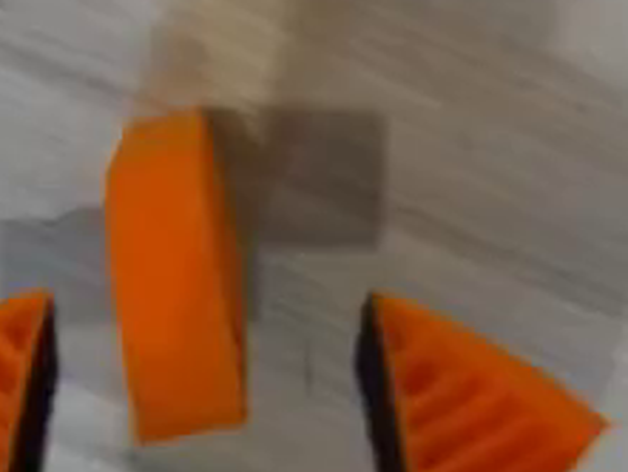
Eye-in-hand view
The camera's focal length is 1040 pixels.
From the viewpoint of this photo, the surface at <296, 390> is 27.3 cm away.
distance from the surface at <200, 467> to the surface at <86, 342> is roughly 4.7 cm
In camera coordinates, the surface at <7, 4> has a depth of 23.8 cm.
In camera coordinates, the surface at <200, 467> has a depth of 27.7 cm.
